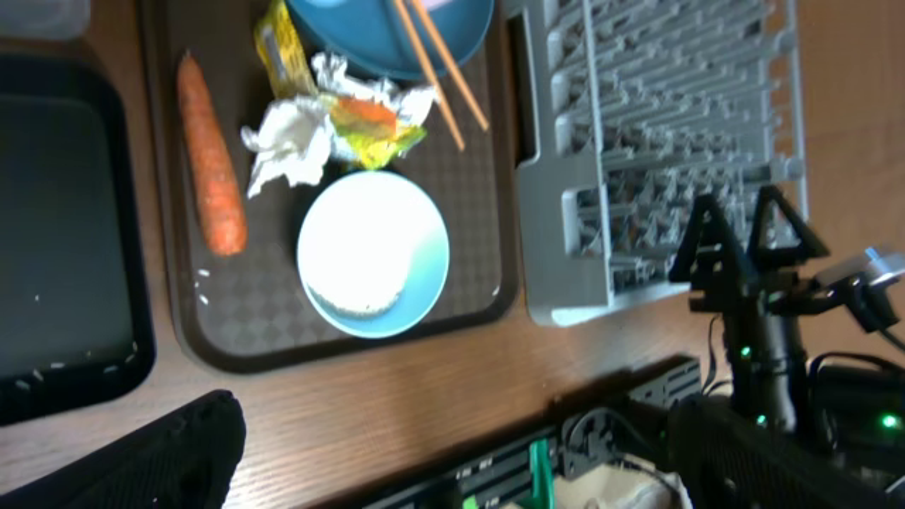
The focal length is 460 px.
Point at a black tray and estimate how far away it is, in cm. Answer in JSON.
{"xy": [77, 332], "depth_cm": 27.0}
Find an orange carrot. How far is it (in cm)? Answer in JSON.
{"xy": [218, 198], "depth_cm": 29.1}
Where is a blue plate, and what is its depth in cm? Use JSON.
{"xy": [354, 27], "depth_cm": 37.2}
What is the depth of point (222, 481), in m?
0.09
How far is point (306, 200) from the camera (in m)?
0.35
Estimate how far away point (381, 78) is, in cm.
35.9
